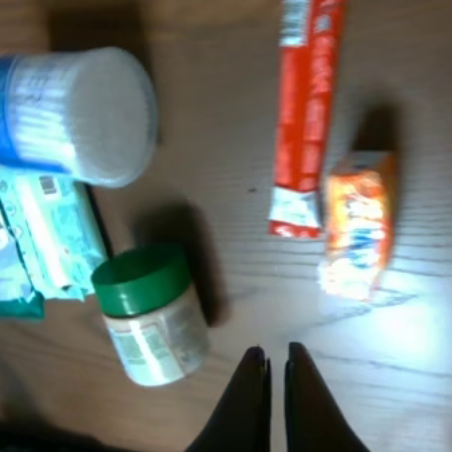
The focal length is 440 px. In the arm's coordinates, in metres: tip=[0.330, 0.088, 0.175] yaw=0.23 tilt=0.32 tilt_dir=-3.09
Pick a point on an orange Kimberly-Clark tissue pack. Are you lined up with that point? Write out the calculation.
Orange Kimberly-Clark tissue pack: at (360, 183)
Spot straight below the gripper: (355, 198)
Offset right in the image ~ 0.002 m
Offset up in the image ~ 0.007 m
Image right, in the arm's axes = (cos(yaw), sin(yaw)) = (cos(0.23), sin(0.23)) = (0.974, 0.228)
Image up, in the arm's axes = (-sin(yaw), cos(yaw)) = (-0.228, 0.974)
Move = offset right * image right + offset up * image up = 0.002 * (0.974, 0.228) + 0.007 * (-0.228, 0.974) = (0.000, 0.007) m
Target = tip + move = (0.330, 0.088) + (0.000, 0.007) = (0.330, 0.095) m
Distance to move = sqrt(0.000**2 + 0.007**2) = 0.007 m
Lined up (within 0.02 m)? 0.007 < 0.02, so yes
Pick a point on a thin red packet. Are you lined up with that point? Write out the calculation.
Thin red packet: at (301, 63)
Spot straight below the gripper: (355, 198)
Offset right in the image ~ -0.040 m
Offset up in the image ~ 0.062 m
Image right, in the arm's axes = (cos(yaw), sin(yaw)) = (cos(0.23), sin(0.23)) = (0.974, 0.228)
Image up, in the arm's axes = (-sin(yaw), cos(yaw)) = (-0.228, 0.974)
Move = offset right * image right + offset up * image up = -0.040 * (0.974, 0.228) + 0.062 * (-0.228, 0.974) = (-0.053, 0.051) m
Target = tip + move = (0.330, 0.088) + (-0.053, 0.051) = (0.277, 0.139) m
Distance to move = sqrt((-0.053)**2 + 0.051**2) = 0.074 m
Lined up (within 0.02 m)? 0.074 >= 0.02, so no
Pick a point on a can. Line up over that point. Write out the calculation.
Can: at (60, 114)
Spot straight below the gripper: (355, 198)
Offset right in the image ~ -0.152 m
Offset up in the image ~ 0.038 m
Image right, in the arm's axes = (cos(yaw), sin(yaw)) = (cos(0.23), sin(0.23)) = (0.974, 0.228)
Image up, in the arm's axes = (-sin(yaw), cos(yaw)) = (-0.228, 0.974)
Move = offset right * image right + offset up * image up = -0.152 * (0.974, 0.228) + 0.038 * (-0.228, 0.974) = (-0.157, 0.002) m
Target = tip + move = (0.330, 0.088) + (-0.157, 0.002) = (0.173, 0.090) m
Distance to move = sqrt((-0.157)**2 + 0.002**2) = 0.157 m
Lined up already (within 0.02 m)? 0.157 >= 0.02, so no
